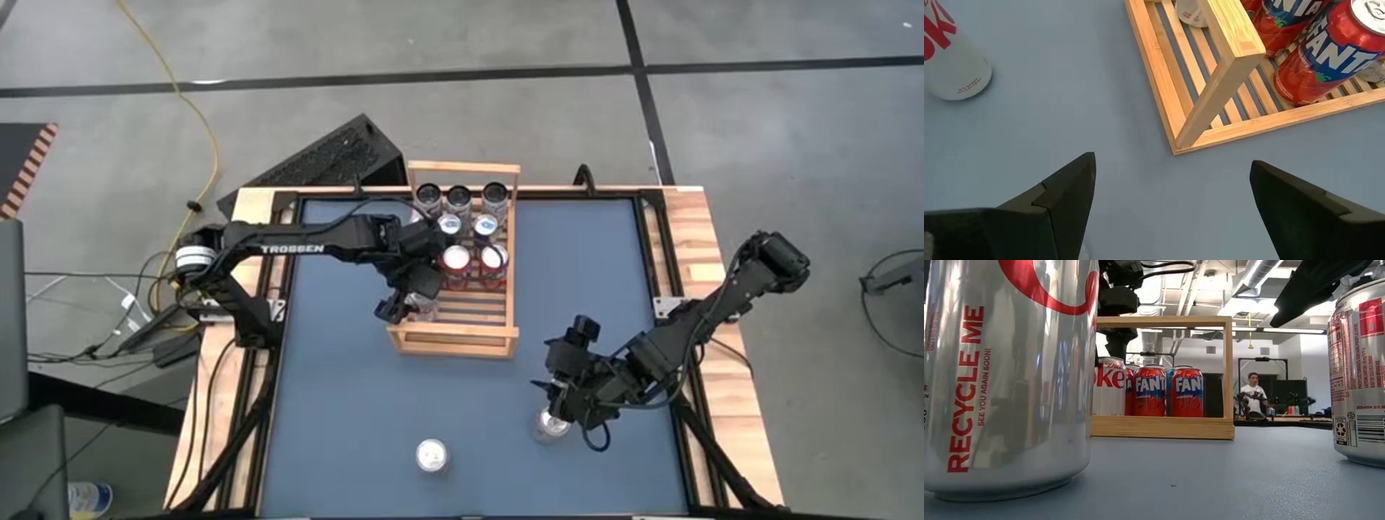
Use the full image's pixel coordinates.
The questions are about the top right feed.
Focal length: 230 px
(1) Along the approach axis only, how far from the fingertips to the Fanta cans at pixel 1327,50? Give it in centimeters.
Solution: 14.1 cm.
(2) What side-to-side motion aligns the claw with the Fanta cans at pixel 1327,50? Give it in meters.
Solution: Right 0.154 m.
